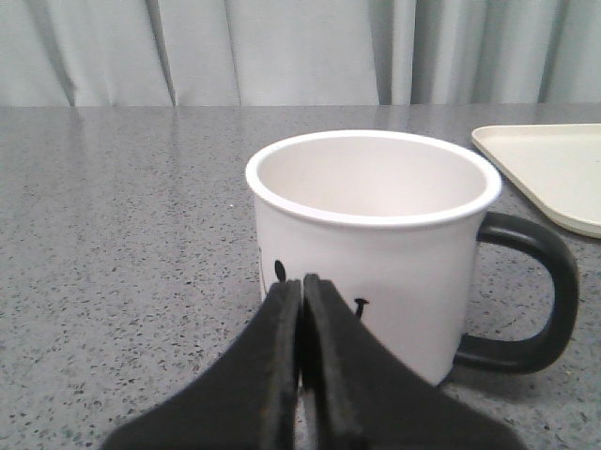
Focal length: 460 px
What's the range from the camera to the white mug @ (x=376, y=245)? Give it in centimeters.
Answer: 14.1 centimeters
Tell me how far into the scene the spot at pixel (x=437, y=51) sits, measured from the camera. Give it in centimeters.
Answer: 62.3 centimeters
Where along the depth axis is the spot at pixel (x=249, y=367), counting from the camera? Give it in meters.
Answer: 0.075 meters
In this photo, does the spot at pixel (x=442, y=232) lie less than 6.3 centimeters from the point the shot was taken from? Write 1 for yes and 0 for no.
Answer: 0
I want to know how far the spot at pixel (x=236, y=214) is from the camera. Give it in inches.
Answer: 13.2 inches
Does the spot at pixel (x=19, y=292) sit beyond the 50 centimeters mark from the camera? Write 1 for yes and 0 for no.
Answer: 0
